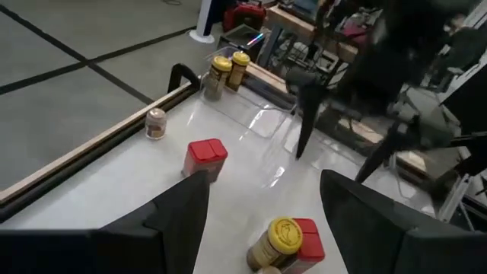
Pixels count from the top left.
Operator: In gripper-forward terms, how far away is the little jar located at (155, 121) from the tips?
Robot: 377 mm.
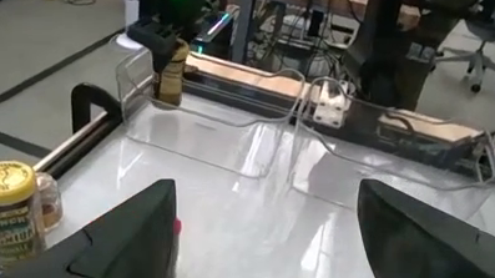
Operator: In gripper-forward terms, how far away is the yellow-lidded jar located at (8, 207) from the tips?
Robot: 207 mm.
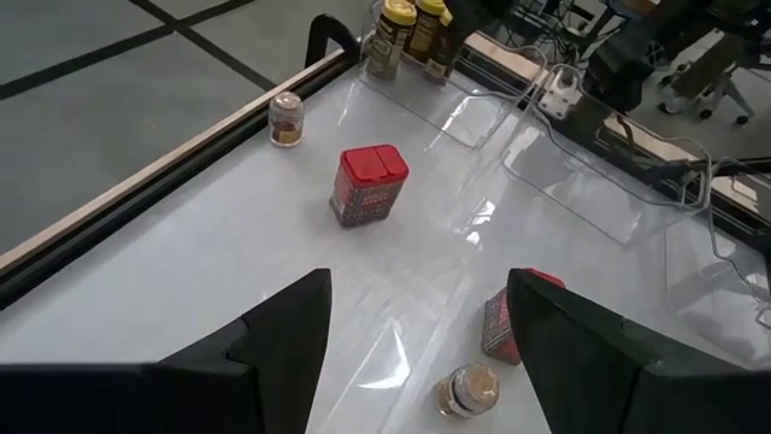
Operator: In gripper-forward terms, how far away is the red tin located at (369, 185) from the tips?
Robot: 283 mm.
